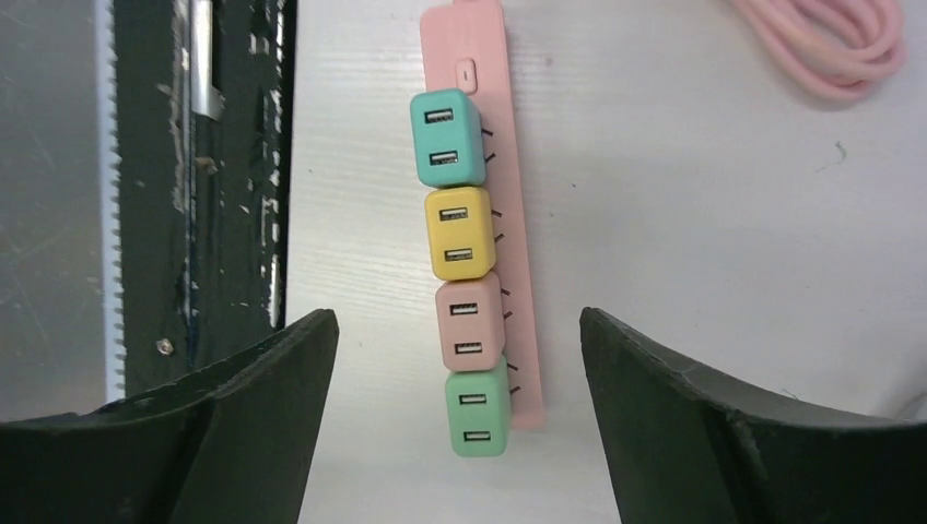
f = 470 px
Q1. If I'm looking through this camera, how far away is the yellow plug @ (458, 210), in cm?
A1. 20.5 cm

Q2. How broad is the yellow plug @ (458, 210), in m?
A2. 0.028 m

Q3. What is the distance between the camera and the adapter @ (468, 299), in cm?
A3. 20.9 cm

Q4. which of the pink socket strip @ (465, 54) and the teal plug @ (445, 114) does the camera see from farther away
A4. the pink socket strip

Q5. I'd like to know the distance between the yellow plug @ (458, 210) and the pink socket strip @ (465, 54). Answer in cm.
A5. 9.1 cm

